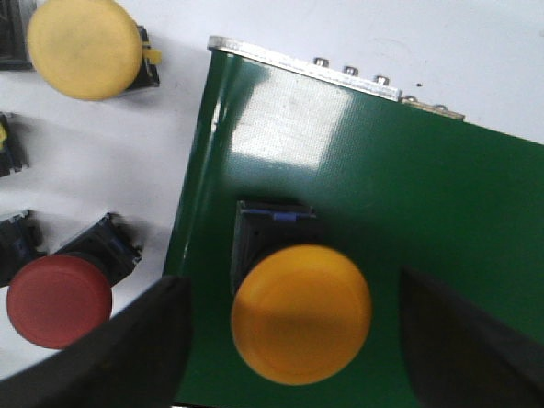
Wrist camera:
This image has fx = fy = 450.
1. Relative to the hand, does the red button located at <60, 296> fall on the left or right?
left
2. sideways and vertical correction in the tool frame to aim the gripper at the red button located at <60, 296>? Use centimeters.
left 8.9 centimeters; down 2.4 centimeters
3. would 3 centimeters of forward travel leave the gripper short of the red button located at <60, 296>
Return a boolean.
true
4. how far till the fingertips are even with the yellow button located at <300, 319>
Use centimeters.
0.6 centimeters
